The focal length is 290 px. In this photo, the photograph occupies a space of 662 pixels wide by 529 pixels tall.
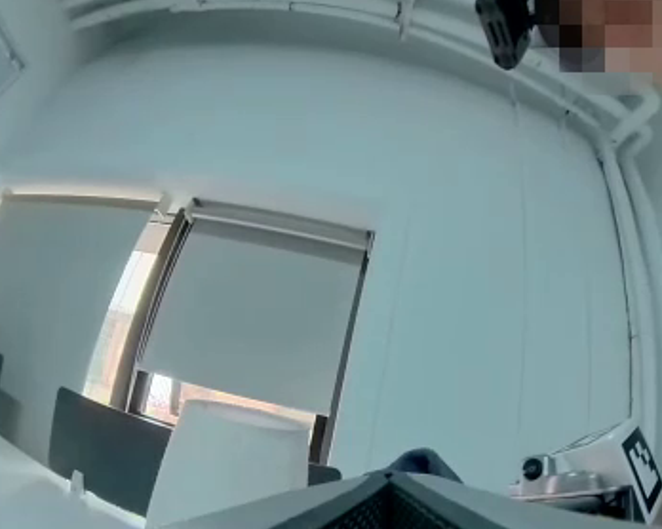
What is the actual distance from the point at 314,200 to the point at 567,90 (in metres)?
1.659

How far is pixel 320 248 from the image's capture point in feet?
3.571

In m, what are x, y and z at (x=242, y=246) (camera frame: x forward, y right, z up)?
(1.120, -0.333, 0.073)

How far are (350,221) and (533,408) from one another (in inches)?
35.29

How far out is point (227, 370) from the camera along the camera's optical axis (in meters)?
0.910

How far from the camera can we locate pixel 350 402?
679 millimetres

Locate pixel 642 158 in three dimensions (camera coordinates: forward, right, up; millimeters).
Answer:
(1185, 1866, 827)

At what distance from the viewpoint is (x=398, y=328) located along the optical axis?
773 millimetres

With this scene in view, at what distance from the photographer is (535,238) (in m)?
0.934

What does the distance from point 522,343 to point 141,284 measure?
4.720ft

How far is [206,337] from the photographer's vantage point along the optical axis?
96.7 centimetres

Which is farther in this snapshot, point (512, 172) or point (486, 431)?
point (512, 172)

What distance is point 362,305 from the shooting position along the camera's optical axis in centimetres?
80.6

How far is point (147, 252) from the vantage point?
123.0 cm

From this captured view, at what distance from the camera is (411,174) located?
1.052 meters

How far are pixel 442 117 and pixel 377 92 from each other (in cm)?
32.0

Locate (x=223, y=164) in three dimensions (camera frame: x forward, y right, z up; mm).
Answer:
(1076, -395, 371)

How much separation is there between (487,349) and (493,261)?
314 millimetres

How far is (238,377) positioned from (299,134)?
920 mm

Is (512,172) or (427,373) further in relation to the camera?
(512,172)

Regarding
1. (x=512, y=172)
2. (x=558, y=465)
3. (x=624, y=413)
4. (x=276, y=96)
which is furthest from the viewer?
(x=276, y=96)

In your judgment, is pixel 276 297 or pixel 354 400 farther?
pixel 276 297

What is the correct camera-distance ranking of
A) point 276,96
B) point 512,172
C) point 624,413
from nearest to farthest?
1. point 624,413
2. point 512,172
3. point 276,96
